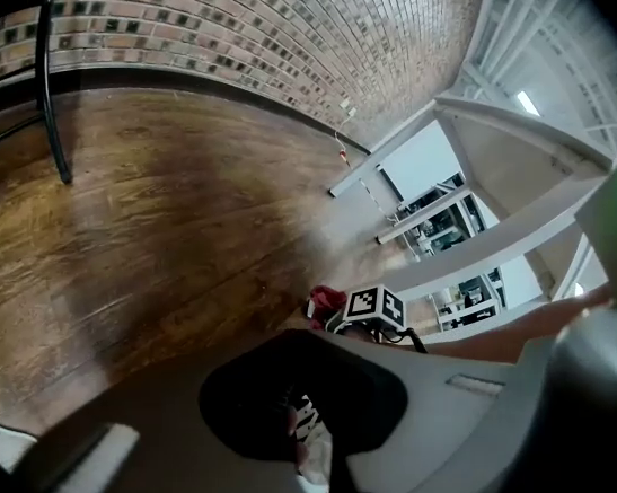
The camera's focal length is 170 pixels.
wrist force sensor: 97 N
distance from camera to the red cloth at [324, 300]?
around 37.7cm
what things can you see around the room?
wooden floor, brick wall, white frames, black metal legs, marker cube
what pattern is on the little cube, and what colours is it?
it has blocky square marker patterns in black and white.
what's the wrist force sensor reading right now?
97 N
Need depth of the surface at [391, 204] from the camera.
around 240.6cm
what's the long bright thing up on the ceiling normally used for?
lighting the room
